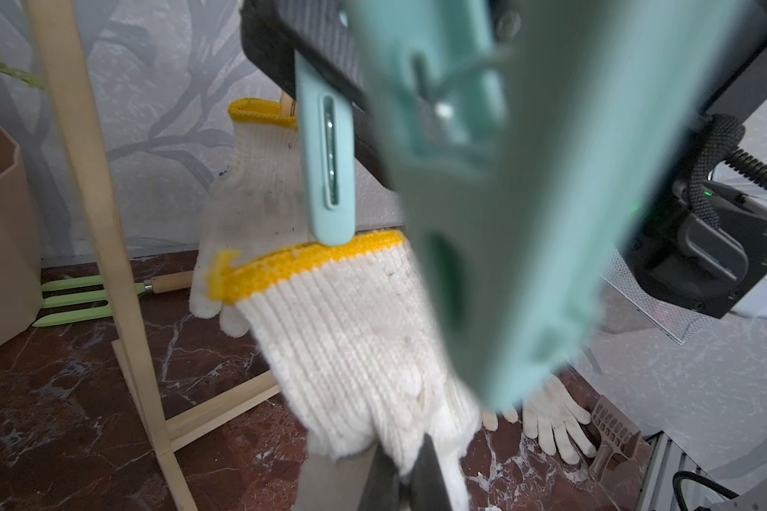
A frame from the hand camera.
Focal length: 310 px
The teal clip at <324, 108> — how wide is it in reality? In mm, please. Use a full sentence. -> Measured across, the teal clip at <324, 108> comes to 14 mm.
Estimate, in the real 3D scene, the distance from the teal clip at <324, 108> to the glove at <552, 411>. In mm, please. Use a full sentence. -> A straight line from the teal clip at <324, 108> to the glove at <552, 411> would be 634 mm long.
